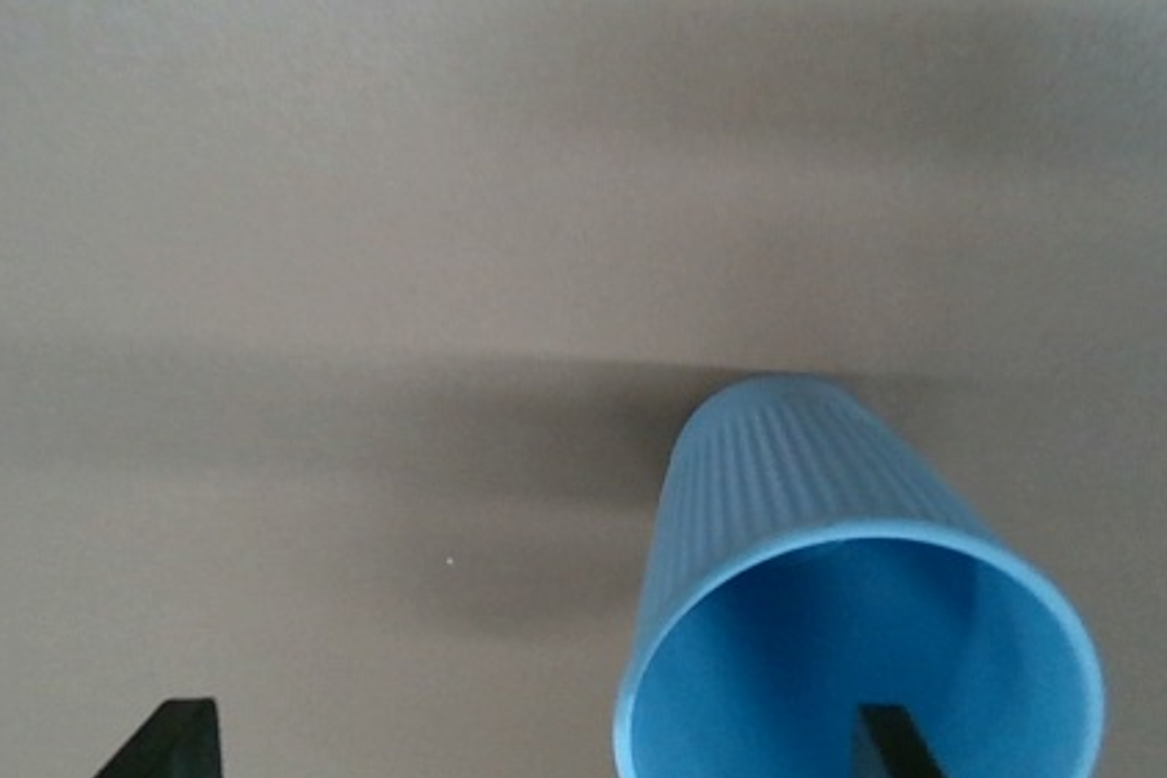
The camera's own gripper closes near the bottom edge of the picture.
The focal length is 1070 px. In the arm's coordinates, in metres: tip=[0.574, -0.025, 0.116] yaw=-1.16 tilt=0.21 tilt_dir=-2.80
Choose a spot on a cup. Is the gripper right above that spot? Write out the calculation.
Cup: at (823, 583)
Spot straight below the gripper: (567, 466)
Offset right in the image ≈ 0.066 m
Offset up in the image ≈ -0.030 m
Image right, in the arm's axes = (cos(yaw), sin(yaw)) = (cos(-1.16), sin(-1.16)) = (0.399, -0.917)
Image up, in the arm's axes = (-sin(yaw), cos(yaw)) = (0.917, 0.399)
Move = offset right × image right + offset up × image up = 0.066 × (0.399, -0.917) + (-0.030) × (0.917, 0.399) = (-0.001, -0.072) m
Goal = tip + move = (0.574, -0.025) + (-0.001, -0.072) = (0.573, -0.097) m
Distance to move = √((-0.001)² + (-0.072)²) = 0.072 m
Lined up (within 0.02 m)? 0.072 ≥ 0.02, so no
